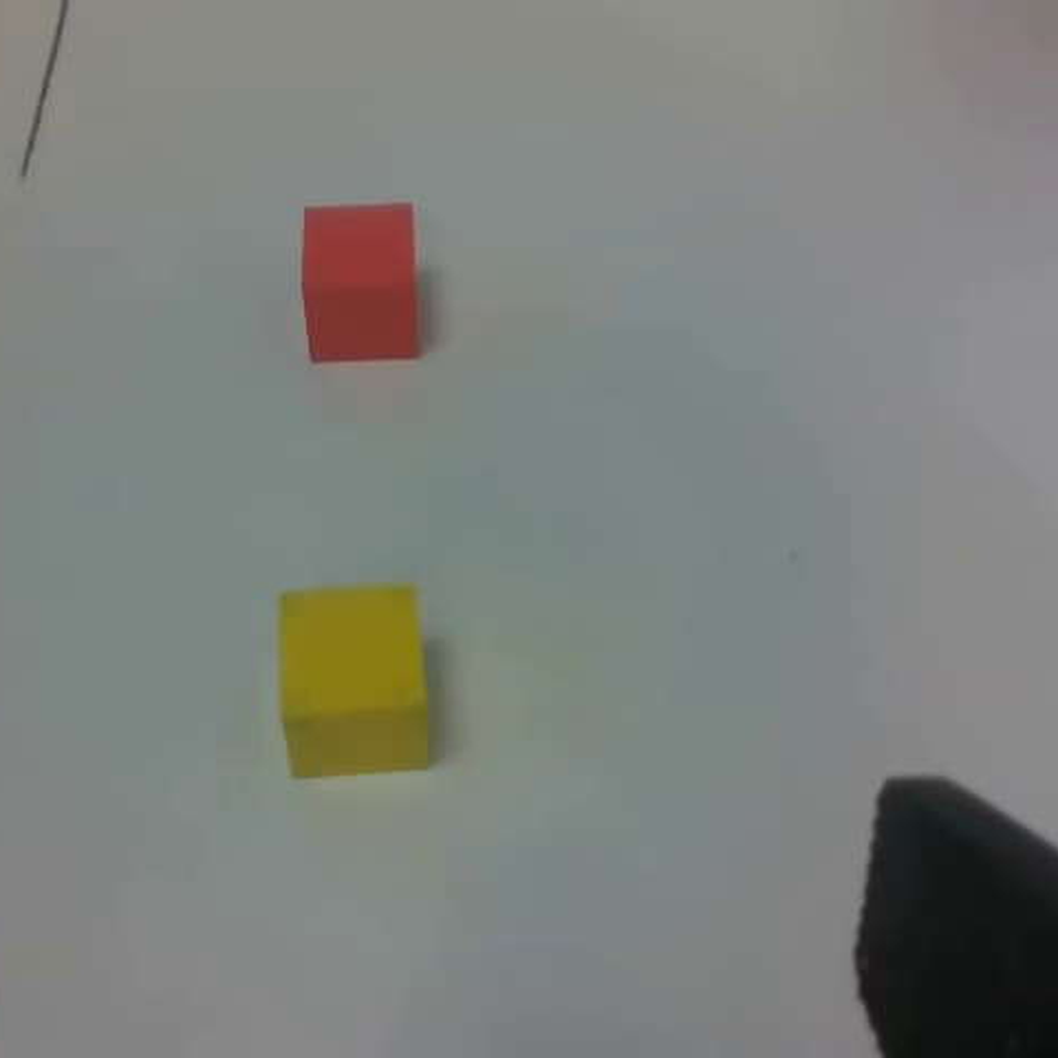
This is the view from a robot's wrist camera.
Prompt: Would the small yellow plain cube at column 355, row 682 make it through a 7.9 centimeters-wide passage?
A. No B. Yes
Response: B

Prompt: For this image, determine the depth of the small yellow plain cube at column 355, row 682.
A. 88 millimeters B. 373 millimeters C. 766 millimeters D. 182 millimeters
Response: B

